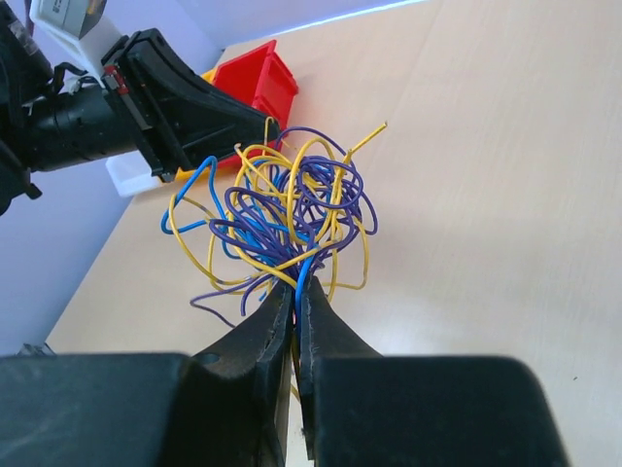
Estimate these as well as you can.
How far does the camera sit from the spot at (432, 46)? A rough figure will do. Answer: 51 centimetres
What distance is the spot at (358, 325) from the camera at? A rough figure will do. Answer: 37 centimetres
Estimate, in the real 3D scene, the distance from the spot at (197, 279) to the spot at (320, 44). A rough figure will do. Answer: 45 centimetres
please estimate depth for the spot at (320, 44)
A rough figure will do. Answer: 66 centimetres
